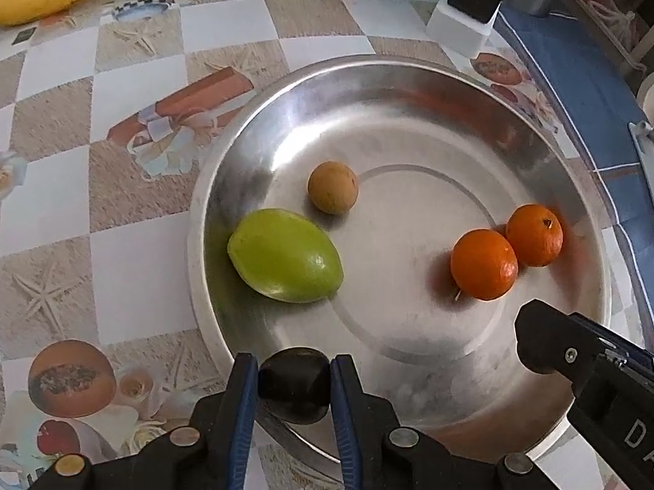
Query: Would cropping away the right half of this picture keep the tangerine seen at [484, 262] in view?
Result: No
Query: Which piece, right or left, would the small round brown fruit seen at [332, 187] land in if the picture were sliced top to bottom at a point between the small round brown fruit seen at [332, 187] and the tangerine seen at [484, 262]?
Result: Left
